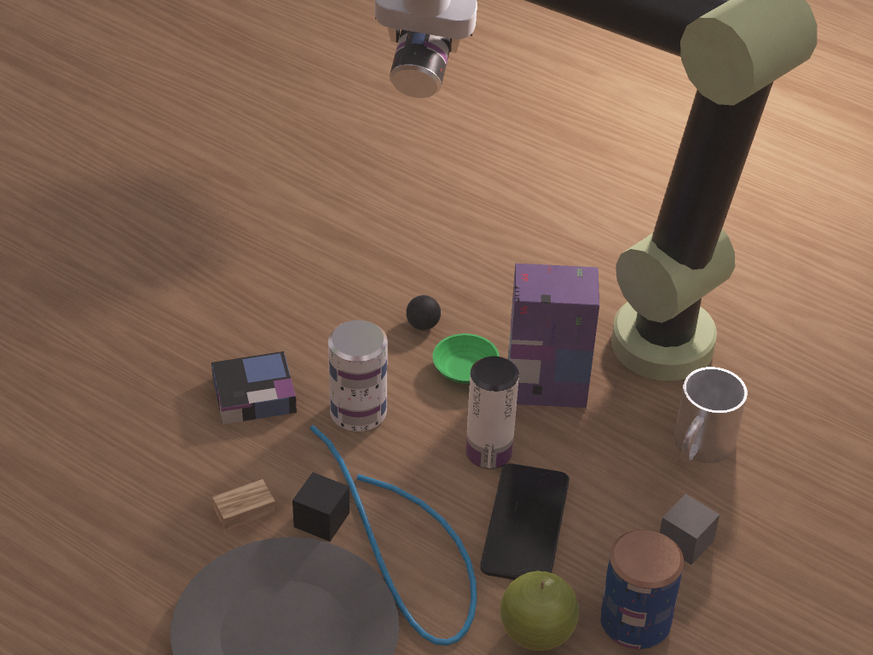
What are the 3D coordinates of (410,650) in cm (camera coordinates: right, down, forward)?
(-2.7, 33.0, 172.6)

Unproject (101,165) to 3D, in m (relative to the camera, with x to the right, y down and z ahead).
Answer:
(-0.454, -0.219, 2.284)

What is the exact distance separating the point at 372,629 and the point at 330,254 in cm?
59.7

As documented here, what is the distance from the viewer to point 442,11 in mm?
2034

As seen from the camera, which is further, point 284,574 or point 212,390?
point 212,390

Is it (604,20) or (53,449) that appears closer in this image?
(604,20)

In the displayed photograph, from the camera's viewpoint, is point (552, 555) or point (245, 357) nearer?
point (552, 555)

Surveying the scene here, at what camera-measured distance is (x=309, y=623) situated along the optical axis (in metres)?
1.742

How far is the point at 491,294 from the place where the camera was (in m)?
2.118

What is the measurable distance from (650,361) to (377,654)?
51.6 centimetres

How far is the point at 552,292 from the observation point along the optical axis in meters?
1.878

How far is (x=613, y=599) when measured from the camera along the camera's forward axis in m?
1.699

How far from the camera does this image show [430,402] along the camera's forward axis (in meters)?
1.981

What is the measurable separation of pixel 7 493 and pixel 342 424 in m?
0.380

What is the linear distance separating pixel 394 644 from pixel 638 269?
526 mm

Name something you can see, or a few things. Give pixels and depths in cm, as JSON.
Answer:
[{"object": "box", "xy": [553, 333], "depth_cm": 189.8}]

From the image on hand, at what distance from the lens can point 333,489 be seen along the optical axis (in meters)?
1.821

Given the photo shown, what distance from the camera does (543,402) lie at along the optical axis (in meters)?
1.976
